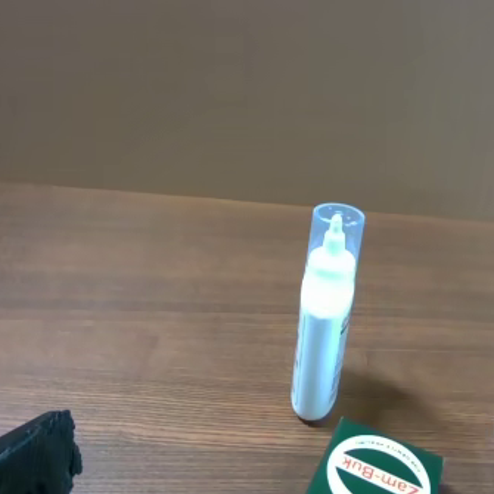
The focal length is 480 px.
[request] Looking at the image, how far left or right of the fingertips is the spray bottle? Tell me briefly.
[reply] 11 mm right.
[request] Does the TCP fall short of the spray bottle after 80 mm along its heading? True or false?
[reply] True
